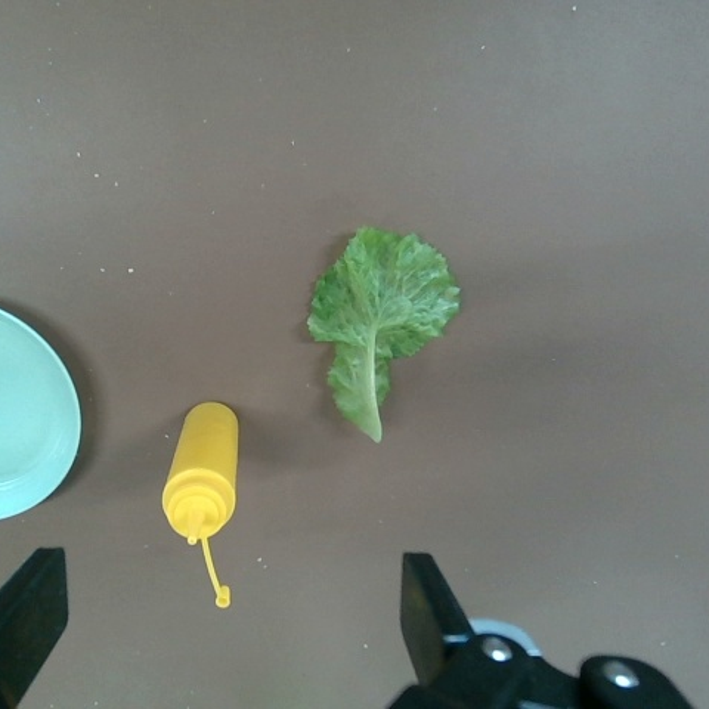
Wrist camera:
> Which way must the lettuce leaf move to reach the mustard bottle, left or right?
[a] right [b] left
[b] left
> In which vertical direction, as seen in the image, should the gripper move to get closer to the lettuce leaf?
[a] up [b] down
[a] up
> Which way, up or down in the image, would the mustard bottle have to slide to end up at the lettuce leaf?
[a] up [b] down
[a] up
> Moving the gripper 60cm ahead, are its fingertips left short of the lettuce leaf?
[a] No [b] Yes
[a] No
